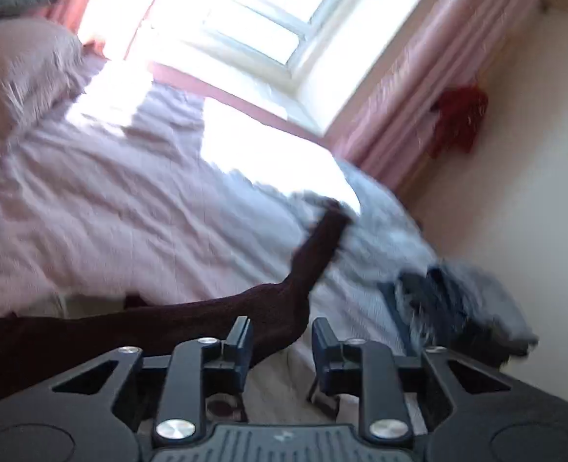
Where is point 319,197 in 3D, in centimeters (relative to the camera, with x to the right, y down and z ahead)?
(9.7, -9.4, 101.2)

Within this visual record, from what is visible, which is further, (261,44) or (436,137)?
(261,44)

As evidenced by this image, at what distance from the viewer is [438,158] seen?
2102 mm

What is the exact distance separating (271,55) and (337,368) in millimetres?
2517

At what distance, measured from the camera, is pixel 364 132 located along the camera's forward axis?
5.993ft

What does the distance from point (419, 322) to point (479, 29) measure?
169.5cm

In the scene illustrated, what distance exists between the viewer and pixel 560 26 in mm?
1450

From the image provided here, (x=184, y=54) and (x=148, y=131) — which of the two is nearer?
(x=148, y=131)

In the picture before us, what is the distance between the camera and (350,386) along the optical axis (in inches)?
3.82

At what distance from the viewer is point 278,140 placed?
3.912 feet

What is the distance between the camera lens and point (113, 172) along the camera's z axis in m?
0.598

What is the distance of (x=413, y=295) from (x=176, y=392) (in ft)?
2.389

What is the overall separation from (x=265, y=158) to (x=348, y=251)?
14.31 inches

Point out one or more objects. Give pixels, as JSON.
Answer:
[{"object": "long maroon sleeve", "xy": [176, 317]}]

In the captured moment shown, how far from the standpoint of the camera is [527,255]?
1.511 metres

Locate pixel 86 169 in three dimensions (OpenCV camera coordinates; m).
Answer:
(-0.339, -0.108, 0.561)

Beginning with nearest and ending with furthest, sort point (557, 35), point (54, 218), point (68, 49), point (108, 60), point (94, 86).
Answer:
point (54, 218) < point (68, 49) < point (94, 86) < point (108, 60) < point (557, 35)

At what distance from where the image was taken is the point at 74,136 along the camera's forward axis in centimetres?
61.5
